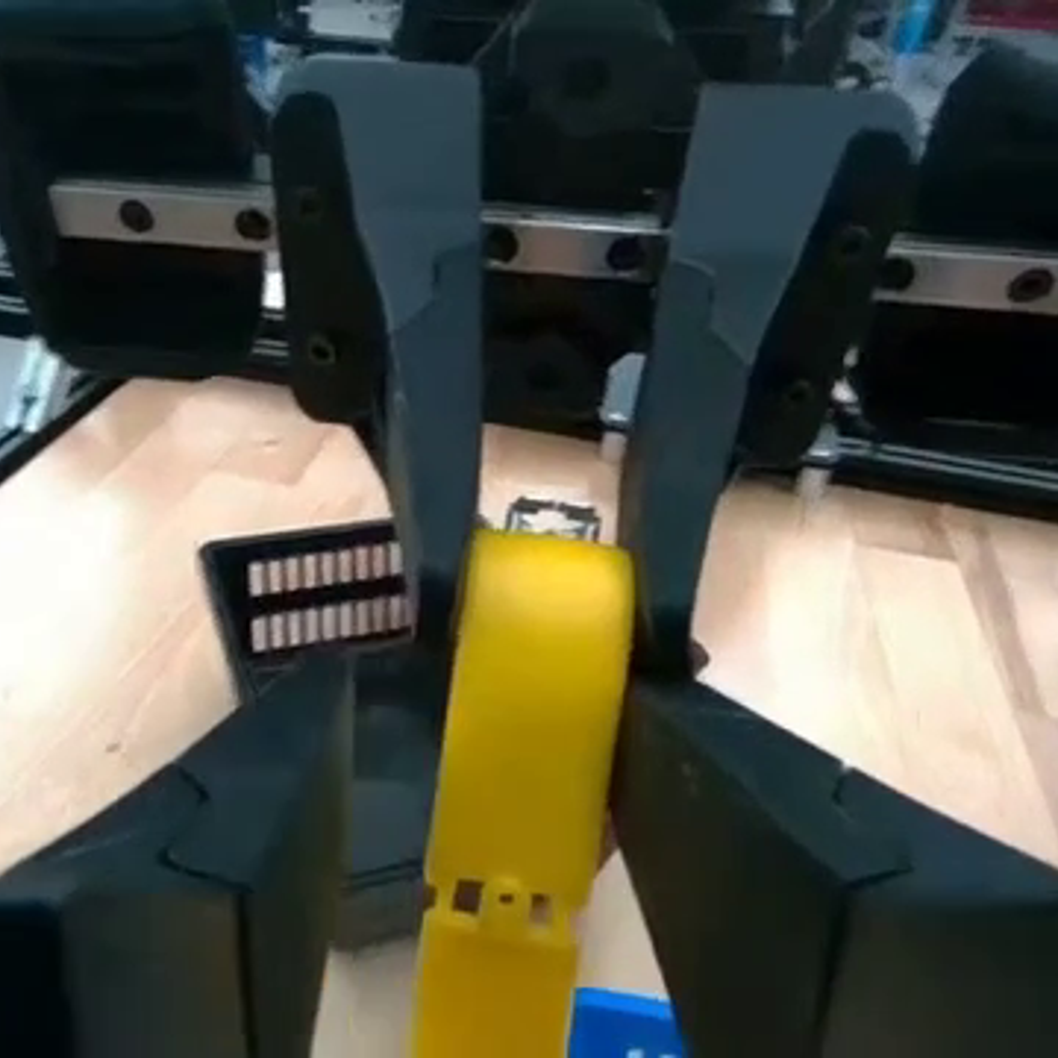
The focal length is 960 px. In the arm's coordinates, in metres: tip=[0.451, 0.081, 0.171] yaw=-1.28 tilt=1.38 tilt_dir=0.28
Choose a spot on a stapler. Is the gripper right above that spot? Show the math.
Stapler: pixel (524, 721)
Spot straight below the gripper: (488, 690)
Error right in the picture ≈ 0.002 m
Error up in the picture ≈ -0.011 m
Picture right, in the arm's axes = (cos(yaw), sin(yaw)) = (cos(-1.28), sin(-1.28)) = (0.287, -0.958)
Picture up, in the arm's axes = (-sin(yaw), cos(yaw)) = (0.958, 0.287)
Move = error right × picture right + error up × picture up = 0.002 × (0.287, -0.958) + (-0.011) × (0.958, 0.287) = (-0.010, -0.005) m
Target = tip + move = (0.451, 0.081) + (-0.010, -0.005) = (0.441, 0.076) m
Distance to move = √((-0.010)² + (-0.005)²) = 0.011 m
Lined up (within 0.02 m)? 0.011 < 0.02, so yes
